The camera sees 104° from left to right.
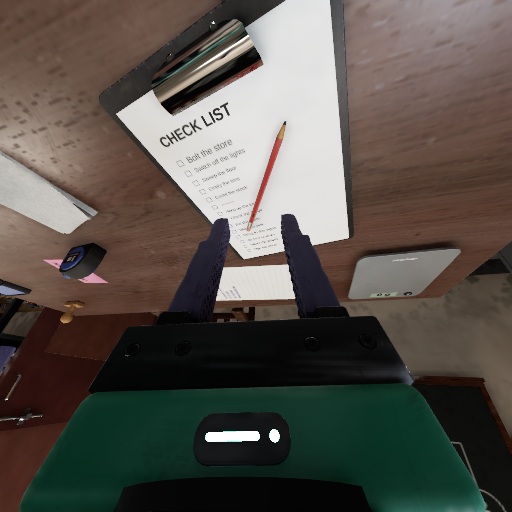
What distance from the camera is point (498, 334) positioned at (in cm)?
138.2

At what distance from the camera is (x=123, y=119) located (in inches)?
8.25

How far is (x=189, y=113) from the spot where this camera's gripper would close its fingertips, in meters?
0.142

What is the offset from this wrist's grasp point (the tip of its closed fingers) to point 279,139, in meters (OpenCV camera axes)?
(0.026, -0.099, 0.047)

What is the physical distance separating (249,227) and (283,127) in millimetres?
158

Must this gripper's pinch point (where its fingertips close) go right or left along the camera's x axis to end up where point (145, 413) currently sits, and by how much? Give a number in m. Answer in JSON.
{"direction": "left", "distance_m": 0.024}

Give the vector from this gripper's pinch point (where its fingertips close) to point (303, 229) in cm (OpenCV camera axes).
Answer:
(8.2, -2.0, 17.5)

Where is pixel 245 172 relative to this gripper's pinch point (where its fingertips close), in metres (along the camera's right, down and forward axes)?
(-0.013, -0.082, 0.089)

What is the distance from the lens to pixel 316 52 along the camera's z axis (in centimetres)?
16.2

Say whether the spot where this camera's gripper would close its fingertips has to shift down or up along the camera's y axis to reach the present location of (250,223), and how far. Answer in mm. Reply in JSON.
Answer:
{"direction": "up", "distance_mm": 27}

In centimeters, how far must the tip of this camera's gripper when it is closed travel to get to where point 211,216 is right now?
17.9

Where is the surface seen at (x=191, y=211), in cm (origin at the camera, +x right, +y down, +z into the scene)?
(-10.5, -7.3, 32.4)

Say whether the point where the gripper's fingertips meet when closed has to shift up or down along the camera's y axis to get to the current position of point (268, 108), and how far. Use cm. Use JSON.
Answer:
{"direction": "up", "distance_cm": 12.0}

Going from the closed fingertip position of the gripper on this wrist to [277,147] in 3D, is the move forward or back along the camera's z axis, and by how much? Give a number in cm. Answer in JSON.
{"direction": "forward", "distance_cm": 5.4}

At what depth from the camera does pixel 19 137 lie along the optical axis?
235 mm

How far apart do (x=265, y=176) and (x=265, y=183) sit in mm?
10

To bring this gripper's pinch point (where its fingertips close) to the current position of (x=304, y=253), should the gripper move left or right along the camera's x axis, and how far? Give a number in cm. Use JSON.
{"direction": "right", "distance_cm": 2.8}

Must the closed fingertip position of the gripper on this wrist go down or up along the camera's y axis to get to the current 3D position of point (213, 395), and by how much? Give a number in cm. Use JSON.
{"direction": "down", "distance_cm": 5.8}

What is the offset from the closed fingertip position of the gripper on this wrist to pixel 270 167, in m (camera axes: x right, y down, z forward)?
(0.018, -0.082, 0.074)
